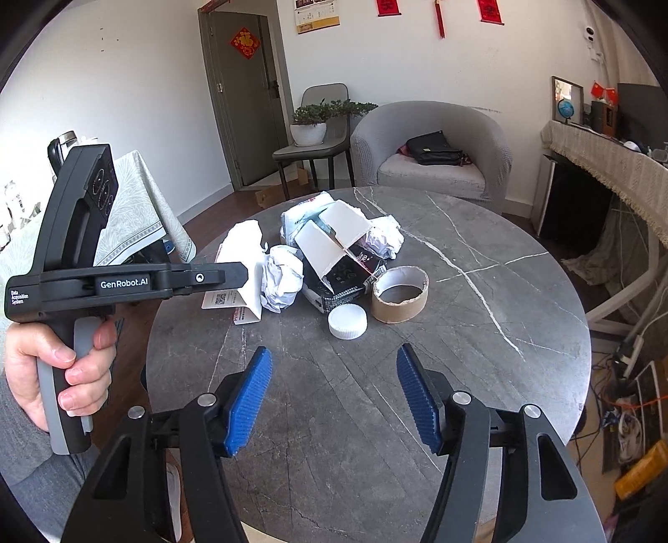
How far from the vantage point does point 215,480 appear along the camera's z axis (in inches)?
1.68

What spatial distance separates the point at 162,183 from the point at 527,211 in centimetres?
268.9

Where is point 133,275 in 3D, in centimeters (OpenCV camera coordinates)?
(-9.5, -0.3, 9.5)

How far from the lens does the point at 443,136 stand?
1.167 metres

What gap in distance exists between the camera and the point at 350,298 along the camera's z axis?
0.702ft

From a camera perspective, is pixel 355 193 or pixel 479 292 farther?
pixel 355 193

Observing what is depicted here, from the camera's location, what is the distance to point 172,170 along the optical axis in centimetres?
166.6

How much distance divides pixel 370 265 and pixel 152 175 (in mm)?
2115

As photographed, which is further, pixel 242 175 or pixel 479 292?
pixel 242 175

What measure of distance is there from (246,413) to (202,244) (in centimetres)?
170.1

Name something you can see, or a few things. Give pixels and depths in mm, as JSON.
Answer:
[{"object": "plant", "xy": [313, 112], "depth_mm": 1144}, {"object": "grey armchair", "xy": [430, 178], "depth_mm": 945}, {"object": "white cap", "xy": [347, 320], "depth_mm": 196}]

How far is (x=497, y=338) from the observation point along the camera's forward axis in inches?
6.74

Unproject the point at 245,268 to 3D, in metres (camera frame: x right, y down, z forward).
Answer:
(-0.063, -0.009, 0.175)

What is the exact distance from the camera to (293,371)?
0.178m

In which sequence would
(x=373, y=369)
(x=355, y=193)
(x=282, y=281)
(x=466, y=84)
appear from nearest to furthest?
(x=373, y=369) → (x=282, y=281) → (x=355, y=193) → (x=466, y=84)

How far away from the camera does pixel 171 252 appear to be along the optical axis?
59.71 inches

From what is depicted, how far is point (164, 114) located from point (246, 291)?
2.216 meters

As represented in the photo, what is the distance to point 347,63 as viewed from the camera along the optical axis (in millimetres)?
1194
